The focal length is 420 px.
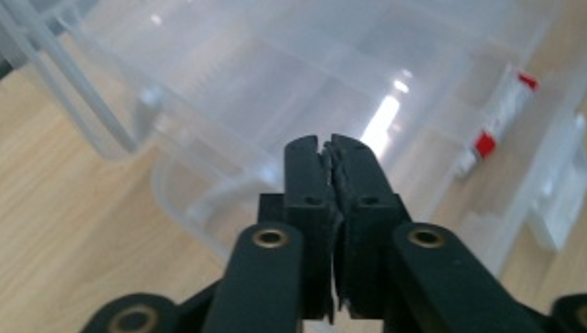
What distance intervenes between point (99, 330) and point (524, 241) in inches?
12.99

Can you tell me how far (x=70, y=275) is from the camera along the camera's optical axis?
31.6 cm

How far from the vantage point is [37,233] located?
1.095 ft

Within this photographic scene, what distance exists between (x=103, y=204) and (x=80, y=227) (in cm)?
2.5

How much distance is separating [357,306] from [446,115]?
0.324m

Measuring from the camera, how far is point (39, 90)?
408 mm

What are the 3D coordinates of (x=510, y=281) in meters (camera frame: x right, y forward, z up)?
(0.153, 0.305, -0.081)

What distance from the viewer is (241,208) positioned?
339 millimetres

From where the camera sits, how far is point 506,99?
1.186 ft

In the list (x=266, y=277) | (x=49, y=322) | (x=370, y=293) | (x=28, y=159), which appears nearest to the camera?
(x=266, y=277)

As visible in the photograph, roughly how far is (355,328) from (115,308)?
0.861ft

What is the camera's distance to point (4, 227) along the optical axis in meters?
0.337

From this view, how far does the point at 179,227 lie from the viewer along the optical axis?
0.335m

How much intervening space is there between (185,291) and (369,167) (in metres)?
0.252

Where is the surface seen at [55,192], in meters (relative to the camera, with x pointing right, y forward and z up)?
(-0.203, 0.352, -0.022)

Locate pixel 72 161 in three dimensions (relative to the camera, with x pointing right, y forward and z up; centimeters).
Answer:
(-19.6, 36.6, 0.4)

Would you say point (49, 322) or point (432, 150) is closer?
point (49, 322)

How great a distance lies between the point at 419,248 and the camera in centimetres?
7.0

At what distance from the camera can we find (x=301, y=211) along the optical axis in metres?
0.082

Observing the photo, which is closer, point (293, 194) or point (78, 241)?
point (293, 194)

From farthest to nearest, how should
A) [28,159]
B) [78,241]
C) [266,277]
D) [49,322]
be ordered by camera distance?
[28,159], [78,241], [49,322], [266,277]

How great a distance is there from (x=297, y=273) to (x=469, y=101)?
362mm

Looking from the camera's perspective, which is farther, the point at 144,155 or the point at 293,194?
the point at 144,155
